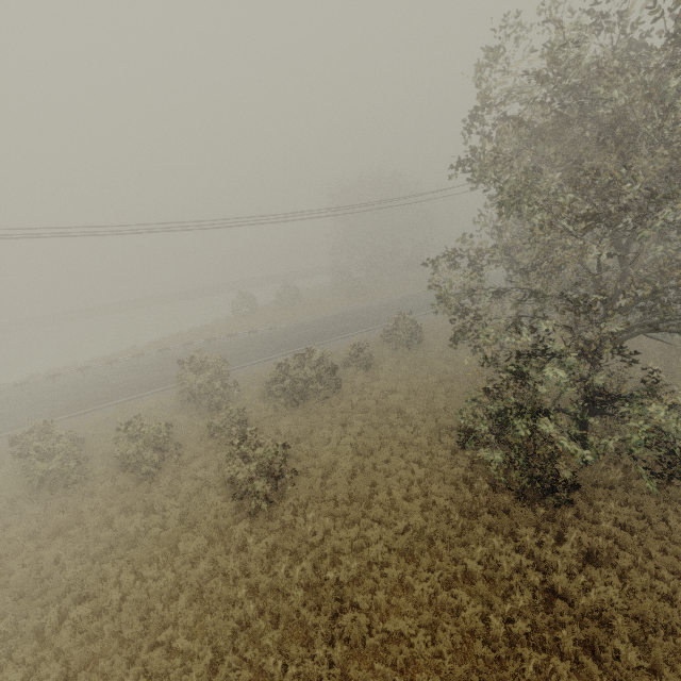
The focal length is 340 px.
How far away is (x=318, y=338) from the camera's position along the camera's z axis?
30.5 meters

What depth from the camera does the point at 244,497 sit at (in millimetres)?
14188

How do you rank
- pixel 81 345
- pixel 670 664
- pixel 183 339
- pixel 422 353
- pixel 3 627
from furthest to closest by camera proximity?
pixel 81 345, pixel 183 339, pixel 422 353, pixel 3 627, pixel 670 664

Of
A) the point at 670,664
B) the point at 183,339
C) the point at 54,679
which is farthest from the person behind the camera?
the point at 183,339

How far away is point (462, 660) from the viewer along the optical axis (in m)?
8.49

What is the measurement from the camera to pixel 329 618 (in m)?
9.68

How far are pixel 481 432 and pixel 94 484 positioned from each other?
17.3m

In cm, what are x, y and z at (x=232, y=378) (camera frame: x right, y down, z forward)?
(-796, 279, 2511)

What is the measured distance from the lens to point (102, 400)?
76.9 ft

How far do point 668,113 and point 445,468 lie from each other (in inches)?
497

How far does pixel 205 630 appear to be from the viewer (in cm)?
974

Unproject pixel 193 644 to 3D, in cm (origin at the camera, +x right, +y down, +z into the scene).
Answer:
(-398, 820, 919)

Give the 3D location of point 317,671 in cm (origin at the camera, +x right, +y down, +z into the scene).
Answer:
(-56, 810, 832)

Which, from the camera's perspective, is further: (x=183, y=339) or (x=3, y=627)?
(x=183, y=339)

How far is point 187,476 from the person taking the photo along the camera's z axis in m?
15.4

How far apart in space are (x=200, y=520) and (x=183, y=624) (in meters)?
3.55

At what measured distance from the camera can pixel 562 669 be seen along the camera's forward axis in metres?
7.98

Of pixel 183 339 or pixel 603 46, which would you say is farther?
pixel 183 339

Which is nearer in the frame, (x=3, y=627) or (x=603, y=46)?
(x=603, y=46)
